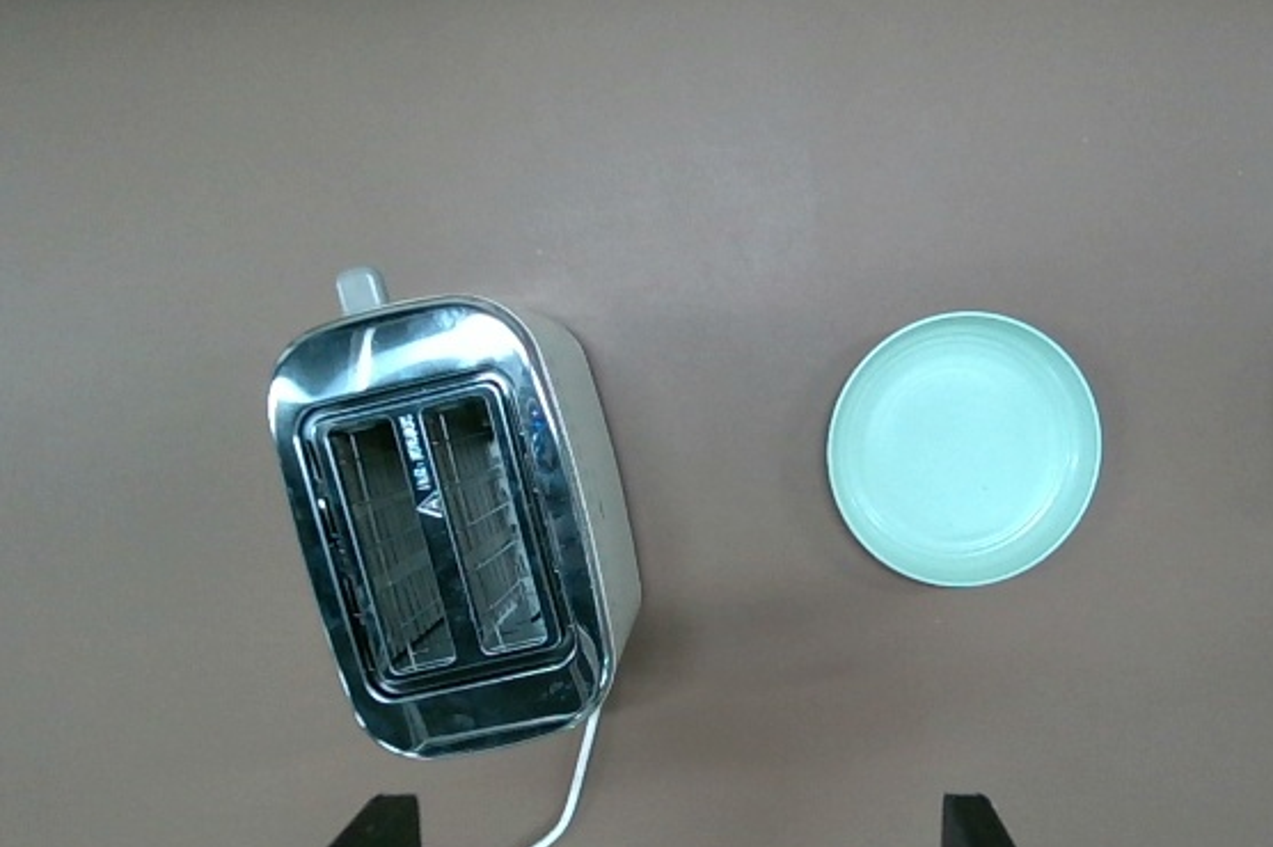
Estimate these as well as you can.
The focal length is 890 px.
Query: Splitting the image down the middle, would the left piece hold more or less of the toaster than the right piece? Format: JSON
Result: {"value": "more"}
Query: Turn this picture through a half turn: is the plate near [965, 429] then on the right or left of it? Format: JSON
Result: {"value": "left"}
